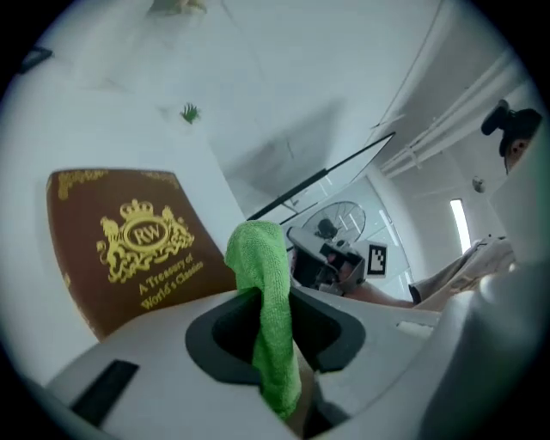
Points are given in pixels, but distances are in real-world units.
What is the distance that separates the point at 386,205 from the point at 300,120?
2582 millimetres

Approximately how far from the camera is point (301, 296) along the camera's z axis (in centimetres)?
8.1

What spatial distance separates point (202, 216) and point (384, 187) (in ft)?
10.087

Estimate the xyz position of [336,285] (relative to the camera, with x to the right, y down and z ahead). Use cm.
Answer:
(10.5, 10.9, 19.3)

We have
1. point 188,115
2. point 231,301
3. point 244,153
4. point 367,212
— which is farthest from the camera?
point 367,212

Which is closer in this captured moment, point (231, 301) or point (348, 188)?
point (231, 301)

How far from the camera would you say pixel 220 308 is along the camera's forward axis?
0.063m

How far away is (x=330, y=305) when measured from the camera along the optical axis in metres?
0.064

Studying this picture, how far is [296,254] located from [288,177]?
118.1cm

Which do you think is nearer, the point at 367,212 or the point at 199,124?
the point at 199,124

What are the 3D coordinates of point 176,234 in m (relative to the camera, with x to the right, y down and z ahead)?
(-0.107, 0.015, 0.123)

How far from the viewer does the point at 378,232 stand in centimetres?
216.6

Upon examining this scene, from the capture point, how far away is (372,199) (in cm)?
218.1

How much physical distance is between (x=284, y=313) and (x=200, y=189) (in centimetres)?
30.7

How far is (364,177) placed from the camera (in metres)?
2.199

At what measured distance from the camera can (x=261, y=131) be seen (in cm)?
56.6

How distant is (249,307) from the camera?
7.8 centimetres

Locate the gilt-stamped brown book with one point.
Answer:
(130,245)
